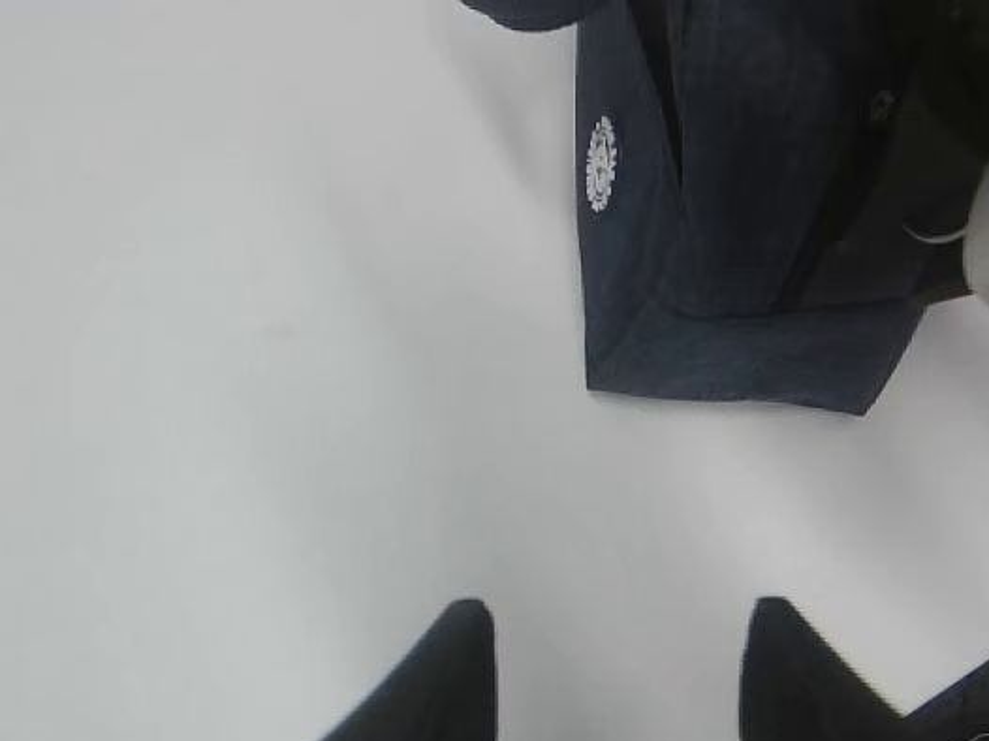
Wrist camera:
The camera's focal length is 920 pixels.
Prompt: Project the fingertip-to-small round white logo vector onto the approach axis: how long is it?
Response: 0.27 metres

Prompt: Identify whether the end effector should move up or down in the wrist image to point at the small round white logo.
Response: up

